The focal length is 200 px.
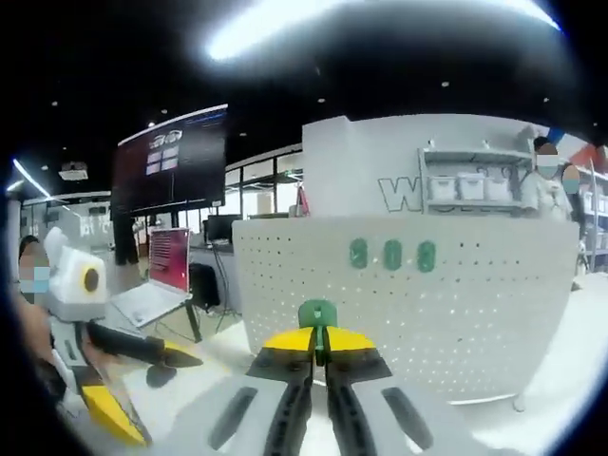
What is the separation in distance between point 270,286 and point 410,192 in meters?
2.58

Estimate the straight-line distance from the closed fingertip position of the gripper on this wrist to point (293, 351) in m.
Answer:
0.06

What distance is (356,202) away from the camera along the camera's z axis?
2.76 meters

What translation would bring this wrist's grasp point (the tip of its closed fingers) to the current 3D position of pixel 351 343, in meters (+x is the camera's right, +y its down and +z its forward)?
(0.005, -0.003, -0.044)

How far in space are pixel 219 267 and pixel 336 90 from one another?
271.4 centimetres

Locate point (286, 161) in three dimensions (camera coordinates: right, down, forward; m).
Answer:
(-0.621, -1.492, 3.921)

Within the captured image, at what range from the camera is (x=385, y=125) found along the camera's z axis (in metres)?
2.51

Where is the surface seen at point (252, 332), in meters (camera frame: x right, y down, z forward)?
(-0.164, 0.251, 0.450)

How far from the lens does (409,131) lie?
7.727ft

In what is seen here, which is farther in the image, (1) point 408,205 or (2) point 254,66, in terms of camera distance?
(1) point 408,205

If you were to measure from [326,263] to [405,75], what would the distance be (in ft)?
8.43

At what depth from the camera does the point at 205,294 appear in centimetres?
220.6

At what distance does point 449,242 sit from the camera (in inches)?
9.22

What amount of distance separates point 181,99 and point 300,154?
2.49 metres

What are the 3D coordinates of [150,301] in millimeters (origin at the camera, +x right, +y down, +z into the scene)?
(-603, 248, 511)

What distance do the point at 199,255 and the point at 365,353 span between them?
119.56 inches

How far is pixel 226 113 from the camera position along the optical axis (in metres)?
0.53

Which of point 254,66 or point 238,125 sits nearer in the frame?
point 254,66

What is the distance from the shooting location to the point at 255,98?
87.50 inches

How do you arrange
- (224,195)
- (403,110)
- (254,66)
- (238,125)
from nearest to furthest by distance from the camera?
1. (224,195)
2. (254,66)
3. (403,110)
4. (238,125)

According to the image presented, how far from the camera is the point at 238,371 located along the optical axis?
392mm

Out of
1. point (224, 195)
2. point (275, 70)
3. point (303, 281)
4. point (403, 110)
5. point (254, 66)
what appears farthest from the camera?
point (403, 110)

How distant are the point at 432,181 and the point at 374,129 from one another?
1324 mm

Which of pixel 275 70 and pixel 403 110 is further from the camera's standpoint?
pixel 403 110

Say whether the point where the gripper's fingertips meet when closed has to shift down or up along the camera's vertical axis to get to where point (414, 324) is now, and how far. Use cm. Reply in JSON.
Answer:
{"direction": "down", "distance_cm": 8.7}

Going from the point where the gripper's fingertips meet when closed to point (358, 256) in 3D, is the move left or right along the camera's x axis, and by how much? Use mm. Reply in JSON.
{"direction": "right", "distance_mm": 53}

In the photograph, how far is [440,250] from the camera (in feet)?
0.79
